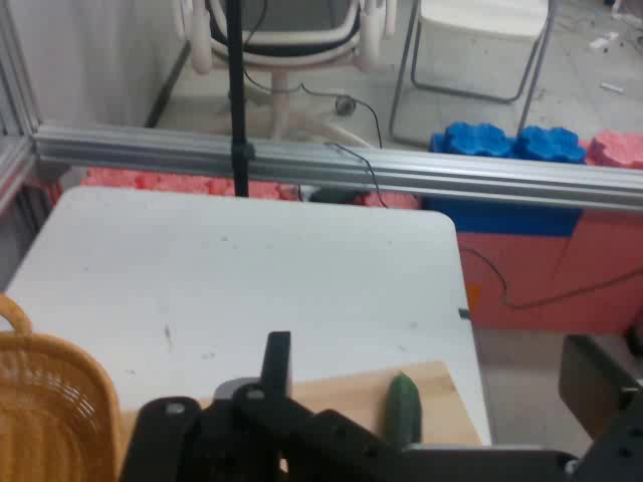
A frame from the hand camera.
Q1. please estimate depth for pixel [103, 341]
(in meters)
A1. Approximately 0.694 metres

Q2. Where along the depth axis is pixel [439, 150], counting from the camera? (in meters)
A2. Approximately 1.081 metres

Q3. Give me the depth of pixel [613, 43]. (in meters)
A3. Approximately 2.991 metres

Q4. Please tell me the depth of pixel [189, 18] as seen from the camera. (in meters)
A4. Approximately 1.459 metres

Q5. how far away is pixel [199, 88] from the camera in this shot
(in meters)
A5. Approximately 2.494 metres

